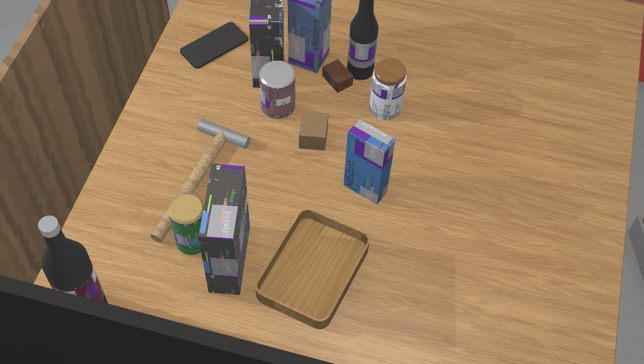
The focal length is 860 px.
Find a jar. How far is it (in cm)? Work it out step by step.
Location: (387, 89)
Edge pixels: (384, 119), (391, 58)
Apparent span = √((391 − 384)² + (119 − 58)²) = 61 px
Real span ≈ 13.5 cm
Distance = focal length × real span ÷ apparent span = 860 × 13.5 ÷ 61 = 190.3 cm
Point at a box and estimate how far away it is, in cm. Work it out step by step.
Location: (368, 161)
Edge pixels: (346, 158), (390, 165)
Apparent span = √((390 − 346)² + (165 − 158)²) = 45 px
Real span ≈ 9.0 cm
Distance = focal length × real span ÷ apparent span = 860 × 9.0 ÷ 45 = 172.0 cm
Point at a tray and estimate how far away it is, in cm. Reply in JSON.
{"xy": [312, 268], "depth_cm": 163.7}
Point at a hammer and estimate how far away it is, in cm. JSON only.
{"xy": [203, 166], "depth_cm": 173.5}
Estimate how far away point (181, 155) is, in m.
1.778
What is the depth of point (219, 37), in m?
1.953
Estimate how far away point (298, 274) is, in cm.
162.8
